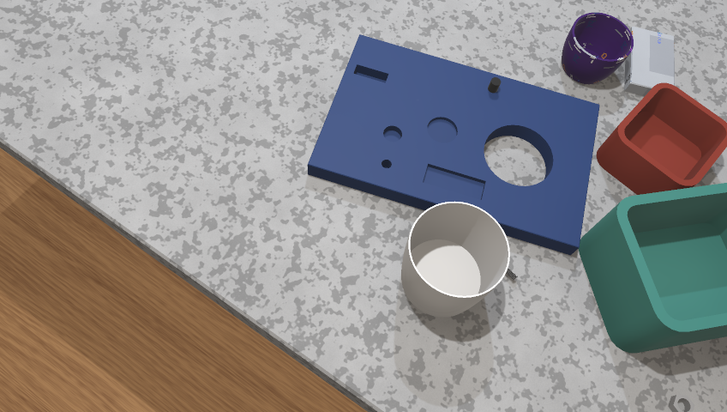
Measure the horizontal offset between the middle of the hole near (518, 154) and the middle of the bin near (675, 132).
118 mm.

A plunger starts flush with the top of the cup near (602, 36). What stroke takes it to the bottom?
36 mm.

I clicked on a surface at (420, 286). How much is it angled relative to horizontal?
89 deg.

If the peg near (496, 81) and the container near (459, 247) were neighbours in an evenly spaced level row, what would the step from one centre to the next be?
164 mm.

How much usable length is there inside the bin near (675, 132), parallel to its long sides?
67 mm.

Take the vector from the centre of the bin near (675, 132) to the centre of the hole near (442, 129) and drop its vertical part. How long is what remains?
175 mm.

